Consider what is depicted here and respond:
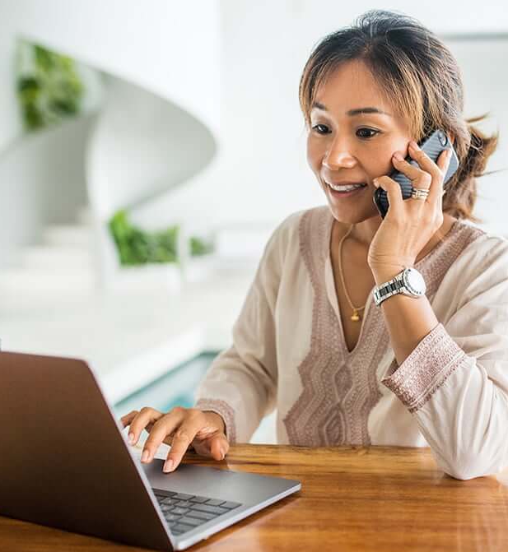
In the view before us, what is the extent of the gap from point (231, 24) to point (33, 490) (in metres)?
10.4

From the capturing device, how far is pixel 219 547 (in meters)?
0.91

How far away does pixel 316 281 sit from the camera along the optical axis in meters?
1.72

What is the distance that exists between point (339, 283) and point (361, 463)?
22.0 inches

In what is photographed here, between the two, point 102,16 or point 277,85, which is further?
point 277,85

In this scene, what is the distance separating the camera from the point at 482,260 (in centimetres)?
149

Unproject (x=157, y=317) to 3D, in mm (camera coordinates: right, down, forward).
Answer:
(-761, 332, 7001)

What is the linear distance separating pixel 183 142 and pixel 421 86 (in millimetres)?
9055

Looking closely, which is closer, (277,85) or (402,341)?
(402,341)

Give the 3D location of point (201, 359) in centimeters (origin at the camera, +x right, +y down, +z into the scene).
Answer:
(-39, 61, 654)

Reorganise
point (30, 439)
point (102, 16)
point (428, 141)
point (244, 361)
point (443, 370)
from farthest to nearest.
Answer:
point (102, 16), point (244, 361), point (428, 141), point (443, 370), point (30, 439)

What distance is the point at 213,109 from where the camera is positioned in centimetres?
938

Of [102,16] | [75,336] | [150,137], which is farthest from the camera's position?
[150,137]

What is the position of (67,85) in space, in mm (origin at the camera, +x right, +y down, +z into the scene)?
(-2349, -2411, 11194)

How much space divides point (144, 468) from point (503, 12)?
400 inches

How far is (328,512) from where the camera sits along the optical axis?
3.33 feet

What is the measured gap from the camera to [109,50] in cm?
739

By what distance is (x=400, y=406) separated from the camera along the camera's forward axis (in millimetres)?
1559

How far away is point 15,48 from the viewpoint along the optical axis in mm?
10492

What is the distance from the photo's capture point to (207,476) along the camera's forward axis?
1143 millimetres

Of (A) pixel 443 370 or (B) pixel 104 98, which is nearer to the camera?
(A) pixel 443 370

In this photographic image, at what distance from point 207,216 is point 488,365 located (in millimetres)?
10156

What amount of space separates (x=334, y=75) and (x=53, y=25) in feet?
19.3
